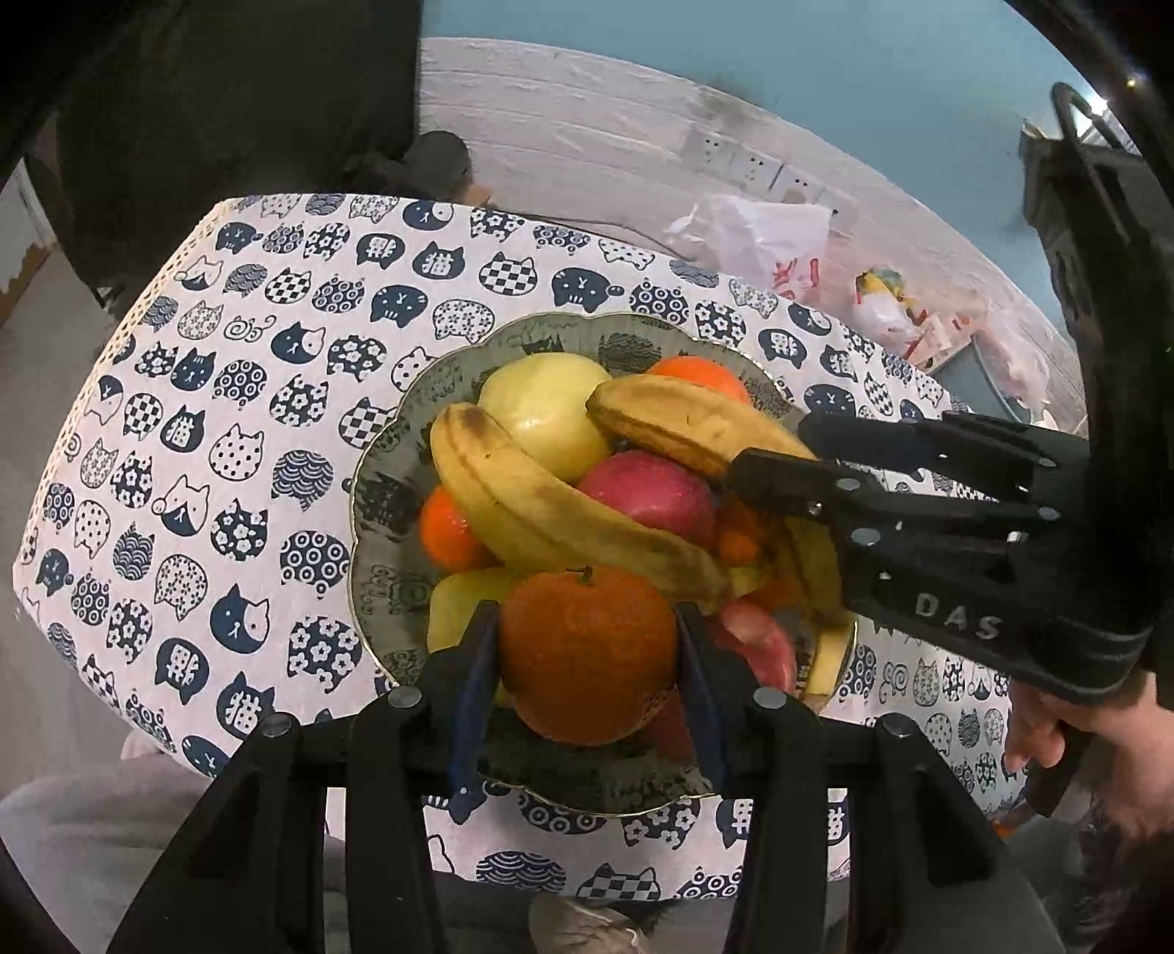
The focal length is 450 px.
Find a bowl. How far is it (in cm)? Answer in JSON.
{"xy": [366, 514], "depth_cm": 17.8}
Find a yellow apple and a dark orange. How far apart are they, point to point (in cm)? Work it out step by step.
Yellow apple: pixel (543, 410), depth ≈ 19.4 cm
Dark orange: pixel (587, 652), depth ≈ 9.3 cm
Offset in the image plane ≈ 7.3 cm
Depth offset = 19.4 - 9.3 = 10.1 cm
Straight-line distance = √(offset in the image plane² + depth offset²) = √(7.3² + 10.1²) = 12.5 cm
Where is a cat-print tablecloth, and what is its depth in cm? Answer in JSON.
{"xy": [219, 439], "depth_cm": 21.1}
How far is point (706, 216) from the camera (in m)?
0.594
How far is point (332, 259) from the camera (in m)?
0.266
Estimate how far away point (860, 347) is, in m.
0.312
